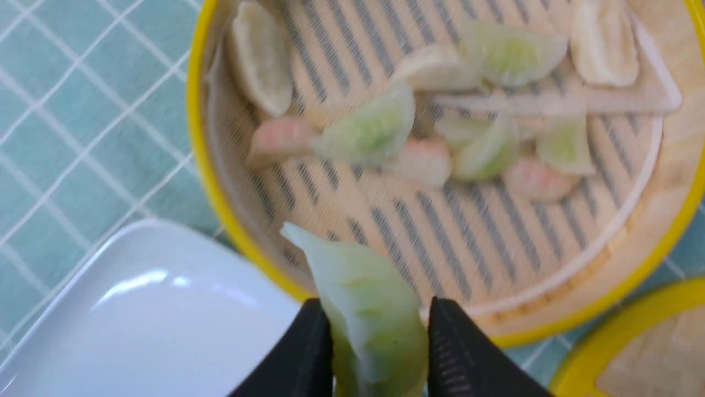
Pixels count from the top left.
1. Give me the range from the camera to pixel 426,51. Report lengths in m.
0.261 m
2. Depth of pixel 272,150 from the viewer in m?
0.273 m
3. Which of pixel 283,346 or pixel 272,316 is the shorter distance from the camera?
Pixel 283,346
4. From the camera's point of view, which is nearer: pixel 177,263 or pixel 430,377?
Pixel 430,377
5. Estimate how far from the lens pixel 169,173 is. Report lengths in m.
0.309 m
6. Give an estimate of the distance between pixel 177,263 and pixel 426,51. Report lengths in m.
0.185 m
